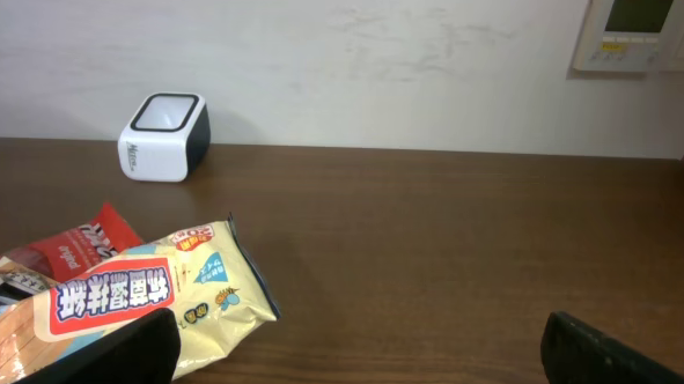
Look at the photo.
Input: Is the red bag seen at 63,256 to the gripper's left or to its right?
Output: Left
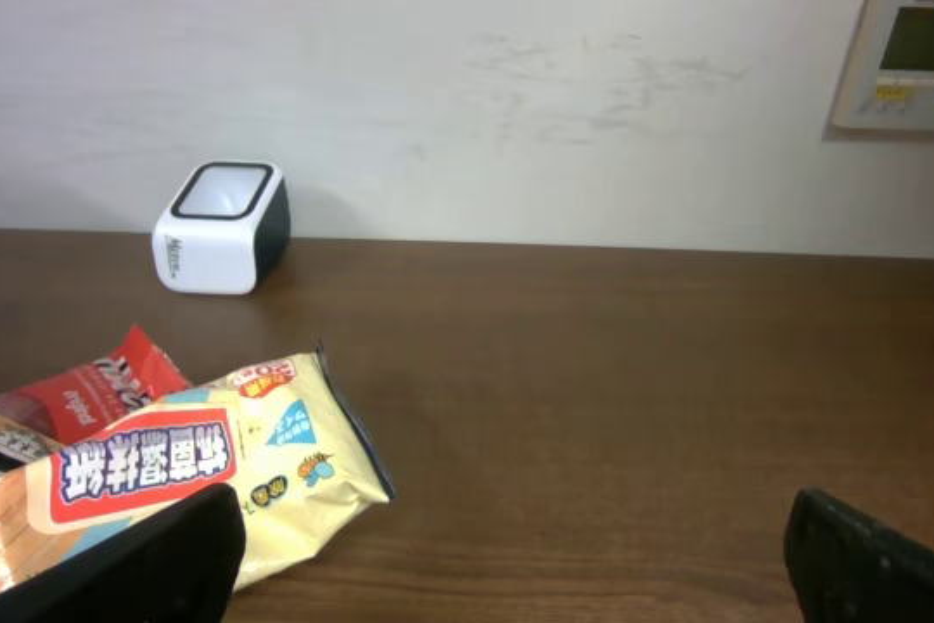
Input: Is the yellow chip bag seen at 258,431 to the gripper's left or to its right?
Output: Left
